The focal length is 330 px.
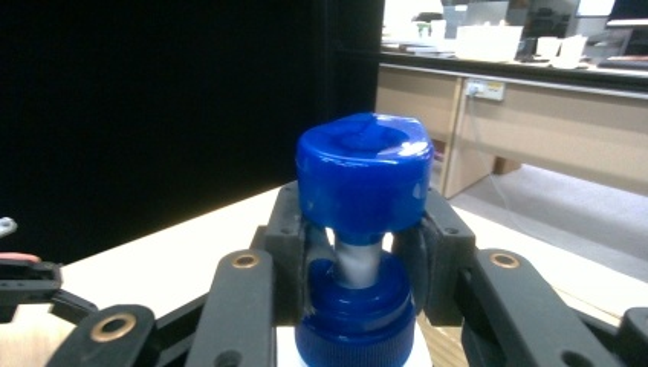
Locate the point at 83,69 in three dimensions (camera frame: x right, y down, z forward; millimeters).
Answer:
(-717, -340, 984)

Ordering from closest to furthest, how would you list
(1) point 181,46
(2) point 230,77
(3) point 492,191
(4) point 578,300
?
(4) point 578,300 → (1) point 181,46 → (2) point 230,77 → (3) point 492,191

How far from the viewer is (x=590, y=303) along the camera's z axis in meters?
0.38

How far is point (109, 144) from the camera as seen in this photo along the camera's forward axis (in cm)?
109.5

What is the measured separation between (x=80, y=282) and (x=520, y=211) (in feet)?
6.27

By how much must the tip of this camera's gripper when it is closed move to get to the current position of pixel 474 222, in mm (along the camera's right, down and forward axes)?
(234, 56, 420)

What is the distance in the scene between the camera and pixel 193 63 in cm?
118.6

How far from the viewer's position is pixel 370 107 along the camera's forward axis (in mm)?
1418

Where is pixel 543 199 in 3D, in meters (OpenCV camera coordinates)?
(1.244, 0.092, 1.869)

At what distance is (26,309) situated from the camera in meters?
0.38

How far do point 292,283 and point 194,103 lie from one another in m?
1.29

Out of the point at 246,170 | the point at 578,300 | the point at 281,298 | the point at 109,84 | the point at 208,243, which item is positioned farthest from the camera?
the point at 246,170

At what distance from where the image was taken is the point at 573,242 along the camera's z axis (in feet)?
5.00

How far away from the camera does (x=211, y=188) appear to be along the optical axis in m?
1.40

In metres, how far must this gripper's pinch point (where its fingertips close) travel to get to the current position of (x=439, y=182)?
2.02

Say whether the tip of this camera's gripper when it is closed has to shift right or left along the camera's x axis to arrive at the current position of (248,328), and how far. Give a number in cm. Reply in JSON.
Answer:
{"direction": "left", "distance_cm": 2.1}

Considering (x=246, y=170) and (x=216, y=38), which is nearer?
(x=216, y=38)

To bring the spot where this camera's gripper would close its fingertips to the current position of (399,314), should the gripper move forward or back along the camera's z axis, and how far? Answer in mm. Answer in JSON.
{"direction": "back", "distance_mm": 27}

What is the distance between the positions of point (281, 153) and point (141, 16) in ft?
2.51

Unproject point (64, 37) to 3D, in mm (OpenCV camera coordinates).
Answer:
(-732, -413, 934)

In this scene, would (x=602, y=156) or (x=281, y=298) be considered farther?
(x=602, y=156)

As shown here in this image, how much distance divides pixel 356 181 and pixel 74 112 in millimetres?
1225

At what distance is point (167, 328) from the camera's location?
0.06 meters

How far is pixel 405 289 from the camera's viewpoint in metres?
0.09

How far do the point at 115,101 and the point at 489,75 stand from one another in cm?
121.5

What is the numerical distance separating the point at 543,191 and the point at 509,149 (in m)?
0.62
